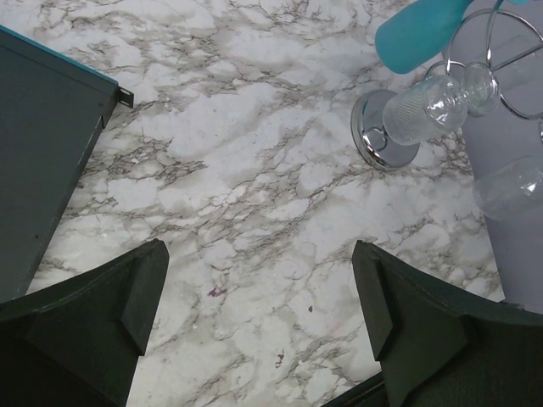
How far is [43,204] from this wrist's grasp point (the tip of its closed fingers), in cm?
29.2

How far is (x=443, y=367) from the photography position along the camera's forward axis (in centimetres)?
7.4

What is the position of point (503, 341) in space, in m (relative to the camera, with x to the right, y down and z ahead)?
(0.038, 0.022, 0.055)

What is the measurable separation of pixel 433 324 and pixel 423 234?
0.585m

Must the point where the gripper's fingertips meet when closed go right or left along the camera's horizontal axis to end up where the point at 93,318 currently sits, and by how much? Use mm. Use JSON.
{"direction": "left", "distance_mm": 43}

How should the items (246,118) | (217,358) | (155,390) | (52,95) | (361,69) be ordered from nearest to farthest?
(52,95) < (155,390) < (217,358) < (246,118) < (361,69)

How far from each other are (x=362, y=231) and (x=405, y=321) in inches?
18.53

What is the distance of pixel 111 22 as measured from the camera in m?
0.424

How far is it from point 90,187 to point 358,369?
1.526ft

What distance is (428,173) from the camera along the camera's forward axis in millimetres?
637

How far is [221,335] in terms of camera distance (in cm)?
43.7

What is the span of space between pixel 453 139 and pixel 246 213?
0.483m

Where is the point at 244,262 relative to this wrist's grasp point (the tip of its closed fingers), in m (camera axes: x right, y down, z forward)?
(-0.034, 0.057, 0.313)

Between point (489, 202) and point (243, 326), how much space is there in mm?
373

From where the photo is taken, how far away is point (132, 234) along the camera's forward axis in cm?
40.5

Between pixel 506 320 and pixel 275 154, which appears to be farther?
pixel 275 154

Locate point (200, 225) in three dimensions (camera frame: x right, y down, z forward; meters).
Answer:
(-0.098, 0.024, 0.442)

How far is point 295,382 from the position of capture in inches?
18.60

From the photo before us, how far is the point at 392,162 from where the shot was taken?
1.882 ft

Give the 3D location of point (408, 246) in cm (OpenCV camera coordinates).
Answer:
(24.0, 6.9, 59.3)

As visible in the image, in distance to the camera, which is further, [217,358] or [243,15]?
[243,15]

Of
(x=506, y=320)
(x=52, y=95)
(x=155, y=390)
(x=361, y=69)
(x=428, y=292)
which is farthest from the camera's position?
(x=361, y=69)

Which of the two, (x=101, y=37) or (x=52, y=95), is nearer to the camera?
(x=52, y=95)

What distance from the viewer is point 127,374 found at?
0.111 m

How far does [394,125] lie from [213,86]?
0.835 ft

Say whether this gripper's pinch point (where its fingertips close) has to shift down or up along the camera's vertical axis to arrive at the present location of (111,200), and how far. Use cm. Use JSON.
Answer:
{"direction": "up", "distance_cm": 2.7}

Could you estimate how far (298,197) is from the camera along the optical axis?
0.510m
